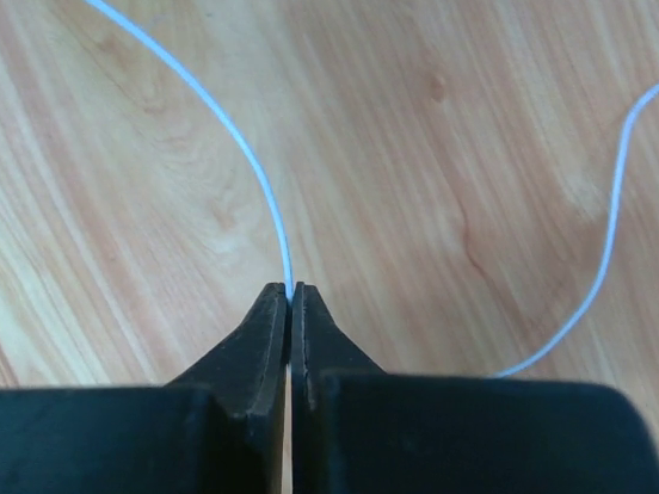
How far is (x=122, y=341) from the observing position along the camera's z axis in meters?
0.192

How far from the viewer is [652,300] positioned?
199 mm

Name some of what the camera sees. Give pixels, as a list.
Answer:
- white wire (182,74)

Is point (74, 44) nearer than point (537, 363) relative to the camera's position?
Yes

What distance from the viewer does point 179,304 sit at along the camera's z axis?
19.1cm

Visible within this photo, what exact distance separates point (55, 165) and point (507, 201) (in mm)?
168

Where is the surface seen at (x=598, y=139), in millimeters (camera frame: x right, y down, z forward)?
(97, -39, 192)

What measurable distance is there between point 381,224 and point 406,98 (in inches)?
1.83

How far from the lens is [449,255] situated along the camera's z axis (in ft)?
0.636

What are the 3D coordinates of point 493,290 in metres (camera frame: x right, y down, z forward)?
(0.060, 0.016, 0.196)

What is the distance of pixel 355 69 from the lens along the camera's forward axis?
0.607ft

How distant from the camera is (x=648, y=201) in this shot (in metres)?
0.195

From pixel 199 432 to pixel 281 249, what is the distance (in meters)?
0.155

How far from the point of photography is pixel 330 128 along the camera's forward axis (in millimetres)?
187

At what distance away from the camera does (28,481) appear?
0.097 feet

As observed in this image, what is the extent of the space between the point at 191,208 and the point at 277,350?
10.7cm
